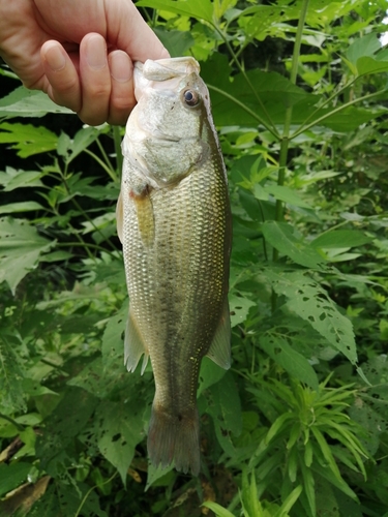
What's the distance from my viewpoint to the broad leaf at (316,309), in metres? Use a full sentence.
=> Looking through the camera, the broad leaf at (316,309) is about 0.722 m away.
